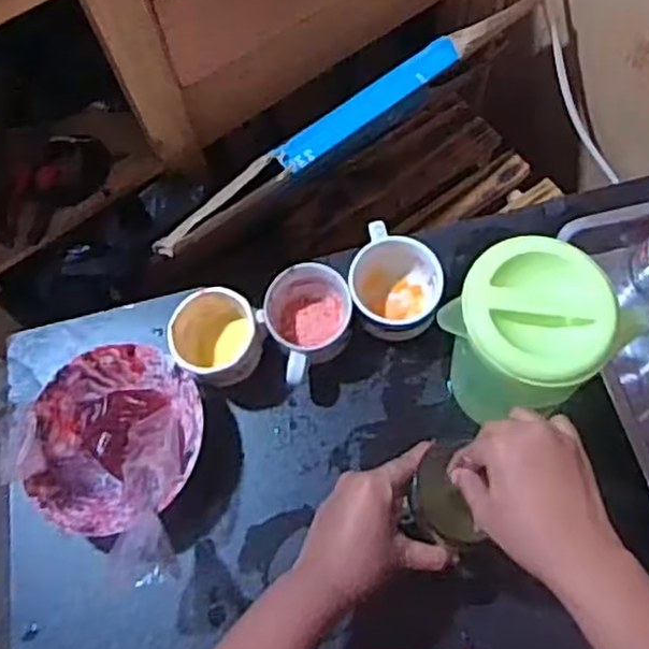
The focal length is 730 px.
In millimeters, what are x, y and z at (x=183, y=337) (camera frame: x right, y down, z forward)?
(-134, 6, 725)

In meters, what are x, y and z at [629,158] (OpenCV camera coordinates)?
(0.399, -0.220, 0.927)

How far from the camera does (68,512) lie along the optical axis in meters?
0.674

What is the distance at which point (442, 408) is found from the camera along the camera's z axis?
2.370 ft

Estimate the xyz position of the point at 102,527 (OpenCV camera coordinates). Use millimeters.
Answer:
(-182, 157, 662)

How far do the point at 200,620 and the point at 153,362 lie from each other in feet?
0.707

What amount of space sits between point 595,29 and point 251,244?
1.679 ft

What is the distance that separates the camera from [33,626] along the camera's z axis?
0.698 m

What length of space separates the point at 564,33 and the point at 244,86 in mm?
411

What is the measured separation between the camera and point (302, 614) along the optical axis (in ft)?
1.779

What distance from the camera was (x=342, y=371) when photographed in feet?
2.404

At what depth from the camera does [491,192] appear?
3.025ft

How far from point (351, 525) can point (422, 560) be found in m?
0.069

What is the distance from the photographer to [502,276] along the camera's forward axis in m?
0.532

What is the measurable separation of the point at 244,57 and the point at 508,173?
0.370m

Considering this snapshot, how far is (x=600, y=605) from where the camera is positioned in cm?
46.2

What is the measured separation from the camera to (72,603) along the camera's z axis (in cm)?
69.8

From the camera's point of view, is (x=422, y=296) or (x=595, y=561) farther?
(x=422, y=296)

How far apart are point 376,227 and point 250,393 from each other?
0.649 feet
